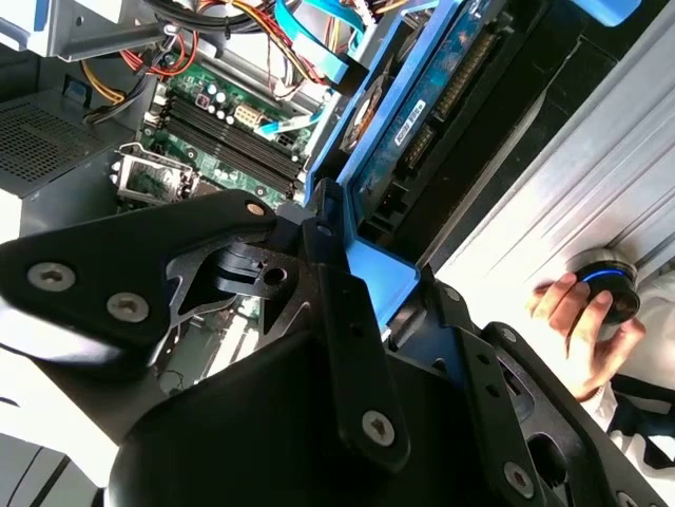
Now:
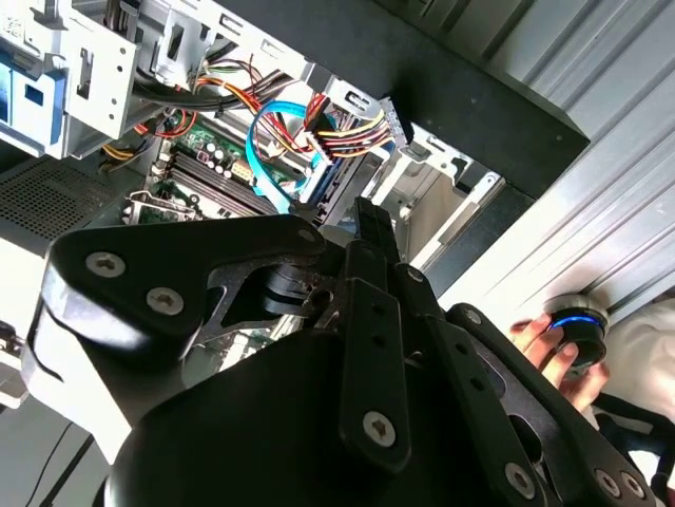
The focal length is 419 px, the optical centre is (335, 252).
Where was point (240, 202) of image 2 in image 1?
[243, 154]
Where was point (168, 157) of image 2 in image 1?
[163, 101]
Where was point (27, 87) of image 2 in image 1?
out of view
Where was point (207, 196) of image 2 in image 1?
[205, 150]
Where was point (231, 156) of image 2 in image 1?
[234, 101]
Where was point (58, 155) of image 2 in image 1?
[43, 52]
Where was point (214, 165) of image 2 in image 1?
[215, 110]
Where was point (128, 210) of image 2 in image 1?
[116, 166]
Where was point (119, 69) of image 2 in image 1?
out of view
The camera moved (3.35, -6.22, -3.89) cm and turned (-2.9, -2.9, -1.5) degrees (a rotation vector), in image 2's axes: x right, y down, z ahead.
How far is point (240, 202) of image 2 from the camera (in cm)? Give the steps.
Same point in image 1: (243, 154)
Lens distortion: small
Without the rotation = (243, 154) rotated by (2.9, 2.9, 1.5) degrees = (267, 130)
Parallax in y = 130 - 202 = -72 px
Pixels from centre = 130 - 252 = -122 px
Depth = (focal length · move down - pixels from centre · move ahead) / parallax = (419 · (-6.22) - (-122) · (-3.89)) / (-72) = (-2606.18 - 474.58) / (-72) = -3080.76 / (-72) = 42.8 cm
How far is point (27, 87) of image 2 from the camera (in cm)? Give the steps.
Same point in image 1: out of view, so can't triangulate
Depth ≈ 23.2 cm
